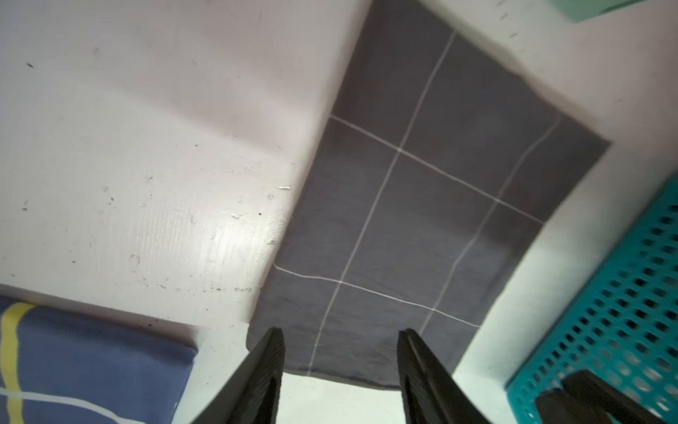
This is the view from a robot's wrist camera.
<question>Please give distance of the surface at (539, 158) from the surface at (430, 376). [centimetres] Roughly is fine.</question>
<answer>Approx. 19 cm</answer>
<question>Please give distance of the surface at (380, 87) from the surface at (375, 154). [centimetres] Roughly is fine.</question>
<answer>Approx. 4 cm</answer>
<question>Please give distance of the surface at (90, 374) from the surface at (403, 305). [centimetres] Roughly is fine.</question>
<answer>Approx. 24 cm</answer>
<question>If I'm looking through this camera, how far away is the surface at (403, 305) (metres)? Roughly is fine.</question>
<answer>Approx. 0.21 m</answer>
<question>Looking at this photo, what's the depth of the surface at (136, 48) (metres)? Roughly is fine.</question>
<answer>Approx. 0.12 m</answer>
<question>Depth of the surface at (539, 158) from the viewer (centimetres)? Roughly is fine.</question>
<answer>Approx. 18 cm</answer>
